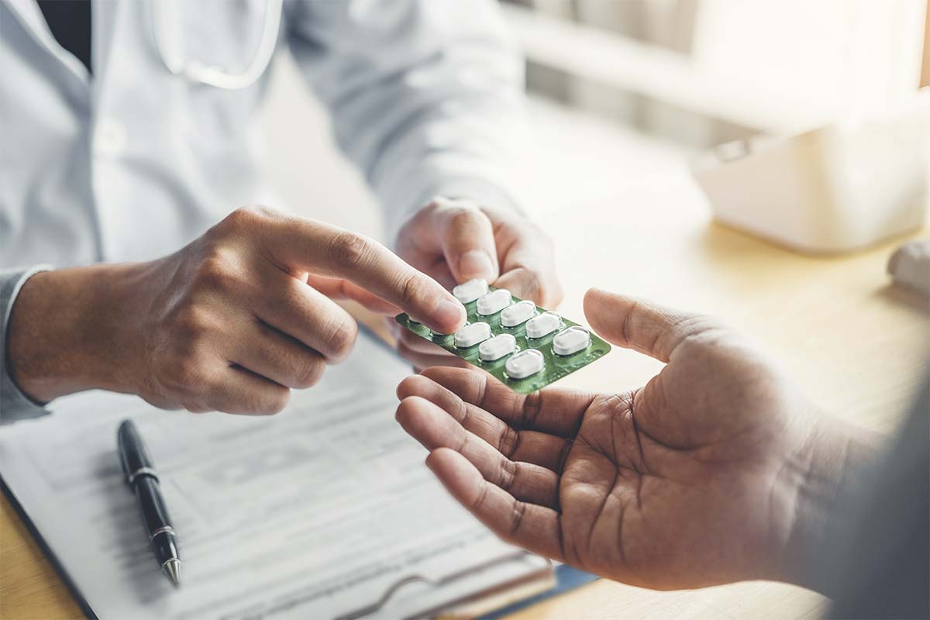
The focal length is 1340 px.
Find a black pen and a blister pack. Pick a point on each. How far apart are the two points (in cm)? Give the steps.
Black pen: at (149, 498), depth ≈ 61.6 cm
Blister pack: at (514, 337), depth ≈ 60.6 cm
Gap across the image ≈ 18.3 cm
Depth gap = 61.6 - 60.6 = 1.0 cm
Straight-line distance = √(gap across the image² + depth gap²) = √(18.3² + 1.0²) = 18.3 cm
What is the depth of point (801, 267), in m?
0.808
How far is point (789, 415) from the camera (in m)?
0.557
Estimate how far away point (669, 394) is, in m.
0.579
